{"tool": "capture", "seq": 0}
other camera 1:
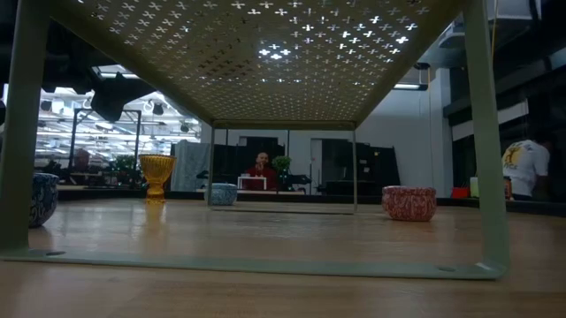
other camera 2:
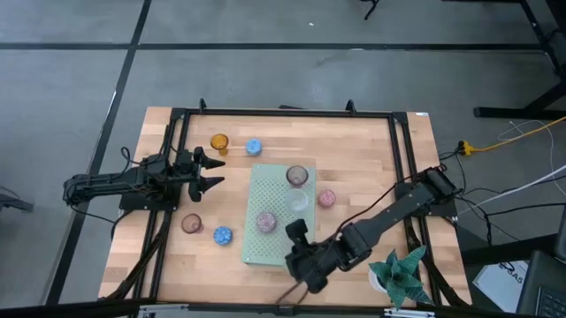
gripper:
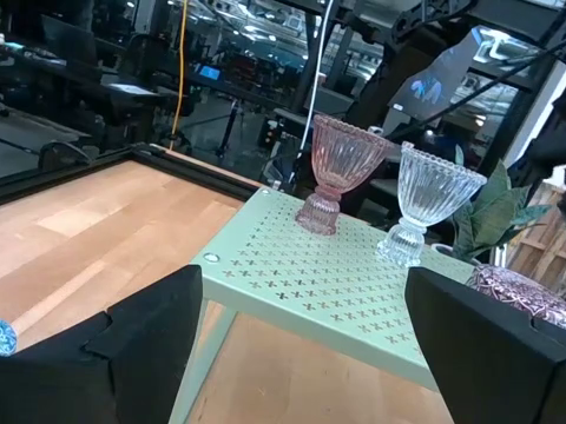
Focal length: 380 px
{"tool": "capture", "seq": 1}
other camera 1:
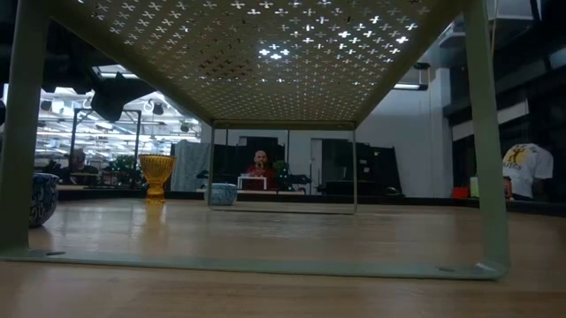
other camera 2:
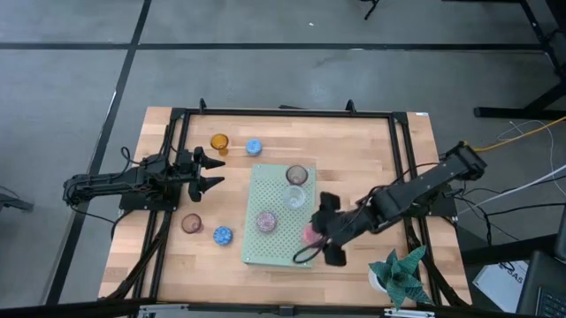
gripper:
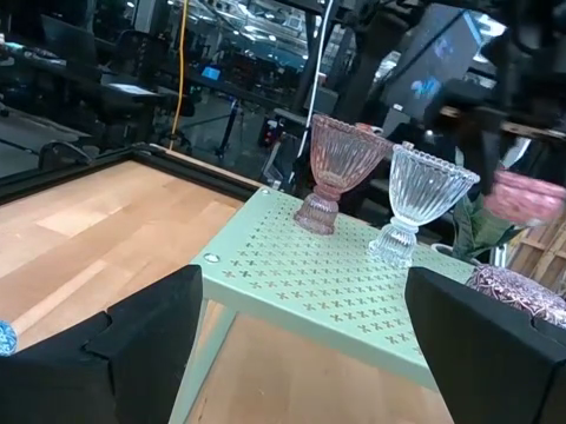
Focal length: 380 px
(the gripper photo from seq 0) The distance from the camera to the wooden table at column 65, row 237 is 16.9 inches.
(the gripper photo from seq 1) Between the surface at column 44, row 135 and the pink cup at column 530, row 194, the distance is 142.2 inches.
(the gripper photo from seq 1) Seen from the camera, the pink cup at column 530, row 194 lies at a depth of 14.1 inches.
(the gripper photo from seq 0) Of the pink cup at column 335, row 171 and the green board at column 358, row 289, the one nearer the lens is the green board.
